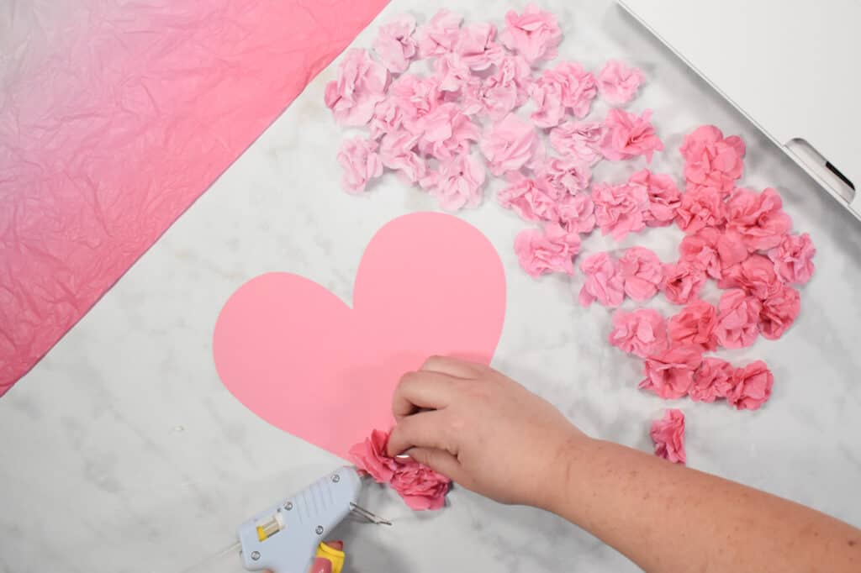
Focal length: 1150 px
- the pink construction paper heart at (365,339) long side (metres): 0.200
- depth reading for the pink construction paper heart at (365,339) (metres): 0.770
